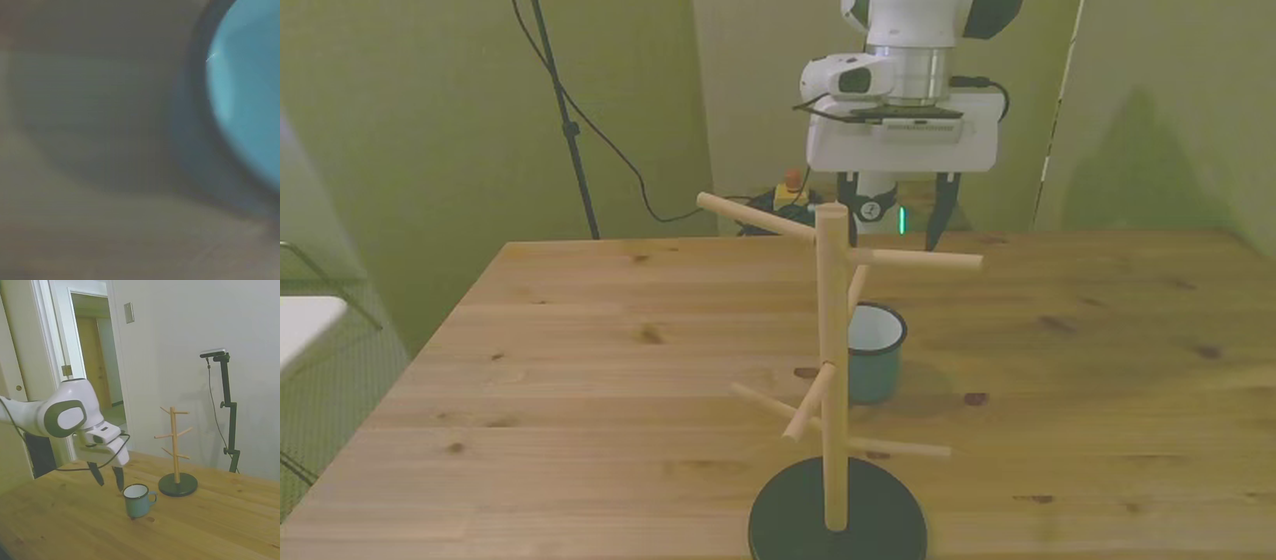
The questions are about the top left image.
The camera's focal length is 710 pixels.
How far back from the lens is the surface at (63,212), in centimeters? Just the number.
27.4

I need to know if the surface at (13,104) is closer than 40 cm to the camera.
Yes.

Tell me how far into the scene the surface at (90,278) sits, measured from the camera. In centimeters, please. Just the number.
27.2

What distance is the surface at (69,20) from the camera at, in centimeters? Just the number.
28.4

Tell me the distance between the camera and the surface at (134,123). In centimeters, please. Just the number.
28.2

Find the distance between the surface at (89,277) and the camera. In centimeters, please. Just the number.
27.2

